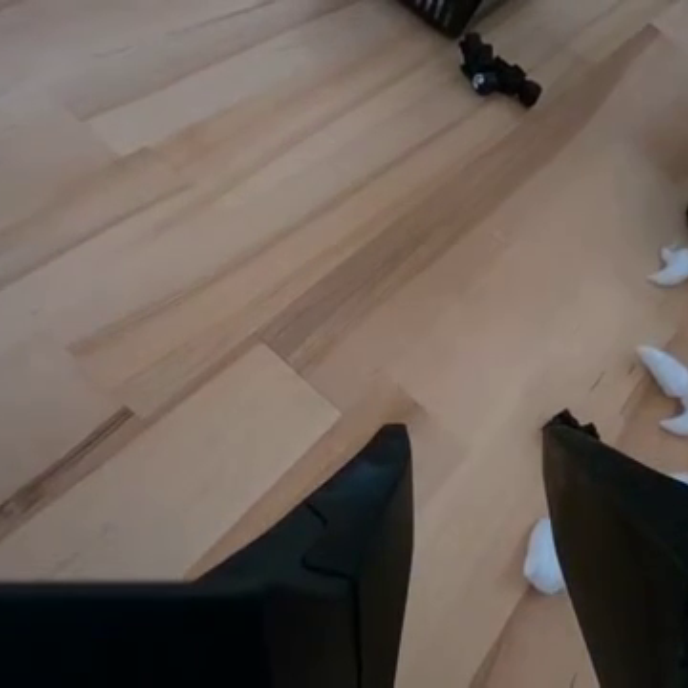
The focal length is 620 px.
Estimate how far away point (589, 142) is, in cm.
37.0
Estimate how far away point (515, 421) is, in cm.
25.9
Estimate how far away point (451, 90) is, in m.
0.347
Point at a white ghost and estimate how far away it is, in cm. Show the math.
Pixel: (539, 570)
Endpoints: (532, 530), (548, 594)
Size in the image = sqrt((548 - 532)^2 + (594 - 530)^2) = 66 px
True size ≈ 2.3 cm
Distance from the camera = focal length * true size / size in the image = 620 * 2.3 / 66 = 21.6 cm
